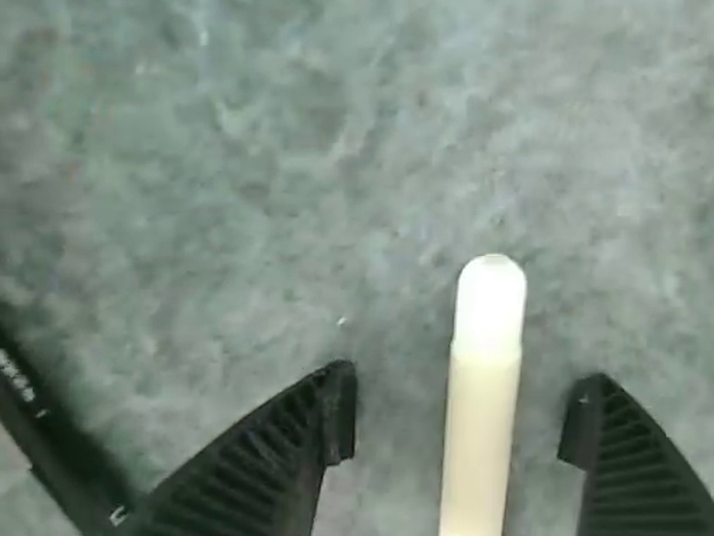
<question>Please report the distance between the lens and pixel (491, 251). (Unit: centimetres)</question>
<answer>10.8</answer>
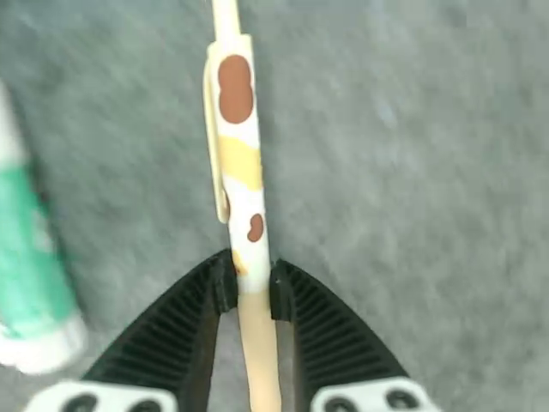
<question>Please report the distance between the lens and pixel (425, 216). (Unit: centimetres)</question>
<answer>11.2</answer>
